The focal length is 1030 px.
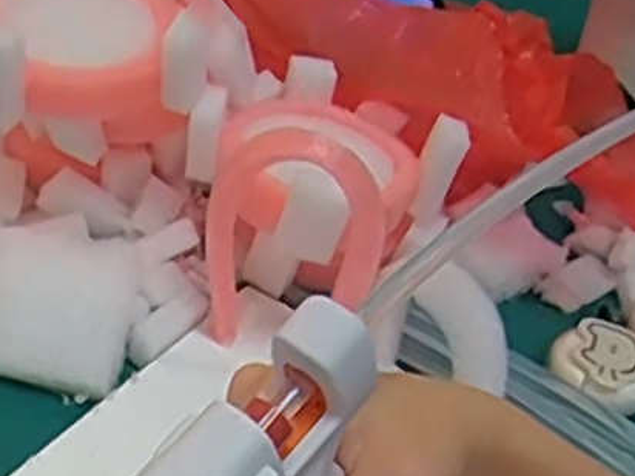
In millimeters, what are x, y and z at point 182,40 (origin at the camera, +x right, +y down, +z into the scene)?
(-63, -92, 480)

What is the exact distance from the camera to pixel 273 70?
1.889 feet

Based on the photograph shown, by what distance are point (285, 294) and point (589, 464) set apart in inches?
9.16

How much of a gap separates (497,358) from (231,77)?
7.49 inches

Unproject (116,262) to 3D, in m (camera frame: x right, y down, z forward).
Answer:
(-0.098, 0.012, 0.494)

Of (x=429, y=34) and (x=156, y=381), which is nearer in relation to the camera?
(x=156, y=381)

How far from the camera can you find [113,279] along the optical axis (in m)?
0.491

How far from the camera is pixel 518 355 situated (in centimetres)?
51.7

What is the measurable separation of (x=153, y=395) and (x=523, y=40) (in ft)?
1.143

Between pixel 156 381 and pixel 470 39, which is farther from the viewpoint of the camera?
pixel 470 39

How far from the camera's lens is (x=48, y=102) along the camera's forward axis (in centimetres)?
47.6

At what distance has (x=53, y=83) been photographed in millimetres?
467

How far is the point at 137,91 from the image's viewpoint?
49.2 cm

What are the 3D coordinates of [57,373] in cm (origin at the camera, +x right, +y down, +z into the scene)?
(-12.1, 6.3, 46.8)

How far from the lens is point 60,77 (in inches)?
18.33

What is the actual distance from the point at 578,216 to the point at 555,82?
0.085 m

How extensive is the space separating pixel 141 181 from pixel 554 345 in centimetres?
23.4

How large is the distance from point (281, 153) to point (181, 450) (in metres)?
0.221

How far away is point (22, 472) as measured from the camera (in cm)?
42.7

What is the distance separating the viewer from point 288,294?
1.797 ft
